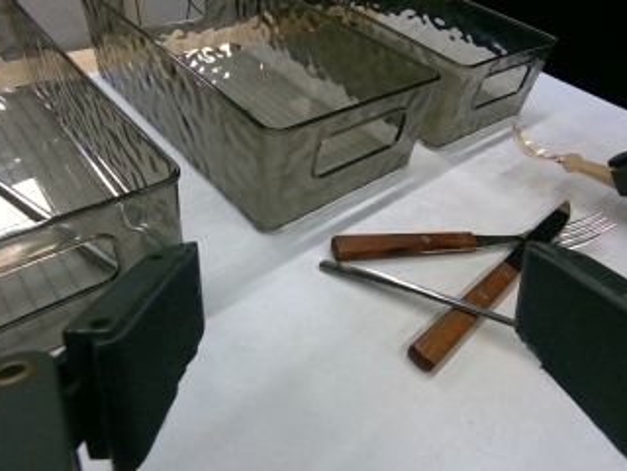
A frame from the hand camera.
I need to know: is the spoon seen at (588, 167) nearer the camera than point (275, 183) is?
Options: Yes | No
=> No
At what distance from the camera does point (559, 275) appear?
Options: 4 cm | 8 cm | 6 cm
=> 8 cm
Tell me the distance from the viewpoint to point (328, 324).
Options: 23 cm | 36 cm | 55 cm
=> 23 cm
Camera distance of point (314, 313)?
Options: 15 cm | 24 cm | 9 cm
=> 24 cm
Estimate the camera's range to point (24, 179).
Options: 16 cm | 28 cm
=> 28 cm
